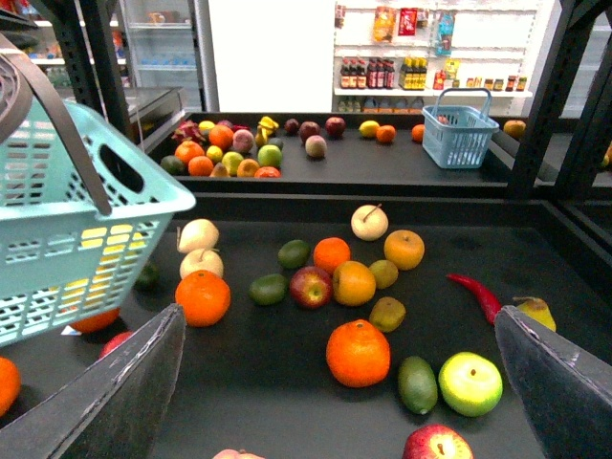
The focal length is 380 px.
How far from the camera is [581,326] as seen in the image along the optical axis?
0.675 metres

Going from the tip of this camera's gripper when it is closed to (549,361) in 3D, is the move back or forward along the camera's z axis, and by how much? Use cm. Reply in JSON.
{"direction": "back", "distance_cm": 2.0}

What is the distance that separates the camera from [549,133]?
2.897 ft

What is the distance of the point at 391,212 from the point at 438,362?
1.470 ft

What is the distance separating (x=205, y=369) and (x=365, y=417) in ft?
0.845

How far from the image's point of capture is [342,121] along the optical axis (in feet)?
5.117

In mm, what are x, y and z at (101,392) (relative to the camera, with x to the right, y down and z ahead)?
(-36, 28, 67)

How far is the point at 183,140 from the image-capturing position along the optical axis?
138.1cm

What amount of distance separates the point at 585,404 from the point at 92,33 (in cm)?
104.9

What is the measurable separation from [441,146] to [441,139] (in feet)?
0.084

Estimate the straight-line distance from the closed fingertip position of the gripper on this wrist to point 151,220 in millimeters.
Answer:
378

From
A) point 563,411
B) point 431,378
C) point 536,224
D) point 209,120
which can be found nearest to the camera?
point 563,411

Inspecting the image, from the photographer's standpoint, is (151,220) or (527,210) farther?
(527,210)

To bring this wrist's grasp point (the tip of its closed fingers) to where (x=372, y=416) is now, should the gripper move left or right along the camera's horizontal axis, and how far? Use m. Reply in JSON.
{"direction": "right", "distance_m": 0.085}

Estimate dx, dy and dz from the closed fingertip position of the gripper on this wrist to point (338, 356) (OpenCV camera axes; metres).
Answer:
(0.040, 0.155, 0.451)

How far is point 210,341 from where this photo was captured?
25.66 inches

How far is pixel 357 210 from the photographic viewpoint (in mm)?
921

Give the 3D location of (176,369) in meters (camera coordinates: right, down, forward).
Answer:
(-0.033, 0.034, 0.095)

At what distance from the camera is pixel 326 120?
5.414 feet

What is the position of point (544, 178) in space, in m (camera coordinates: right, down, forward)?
(0.712, -0.167, 1.128)

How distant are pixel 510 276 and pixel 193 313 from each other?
63.9 centimetres

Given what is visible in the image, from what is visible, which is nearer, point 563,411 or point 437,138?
point 563,411

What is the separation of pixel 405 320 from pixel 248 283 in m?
0.319

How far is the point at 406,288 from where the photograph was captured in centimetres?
76.2

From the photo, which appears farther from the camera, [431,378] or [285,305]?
[285,305]

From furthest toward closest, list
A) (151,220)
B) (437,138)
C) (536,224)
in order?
1. (437,138)
2. (536,224)
3. (151,220)

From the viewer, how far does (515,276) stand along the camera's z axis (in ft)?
2.611
